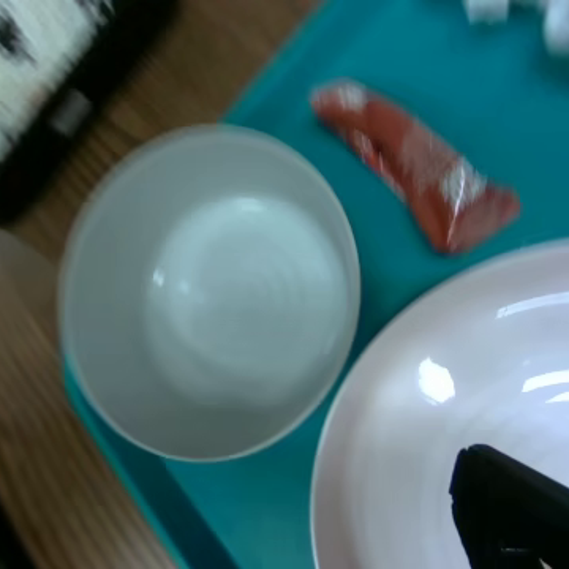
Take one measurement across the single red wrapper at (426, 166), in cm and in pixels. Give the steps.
True size ≈ 8.0 cm
Edge pixels: (352, 82), (489, 238)
Apparent size = √((489 - 352)² + (238 - 82)²) = 208 px
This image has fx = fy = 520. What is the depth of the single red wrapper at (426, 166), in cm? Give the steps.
Depth = focal length · true size / apparent size = 520 · 8.0 / 208 = 20.0 cm
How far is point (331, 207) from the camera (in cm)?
19.5
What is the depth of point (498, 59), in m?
0.198
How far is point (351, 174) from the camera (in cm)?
21.6
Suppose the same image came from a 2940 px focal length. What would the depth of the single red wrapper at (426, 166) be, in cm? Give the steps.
Depth = focal length · true size / apparent size = 2940 · 8.0 / 208 = 113.1 cm
